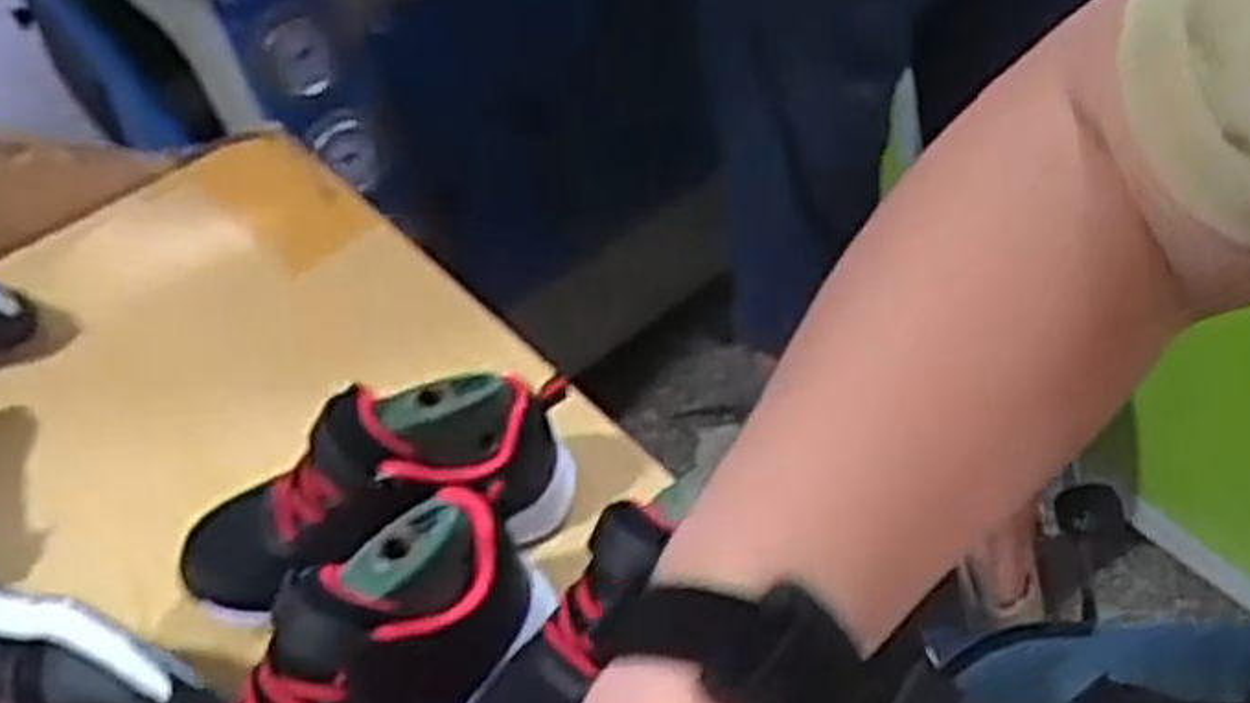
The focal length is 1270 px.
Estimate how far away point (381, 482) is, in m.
0.52
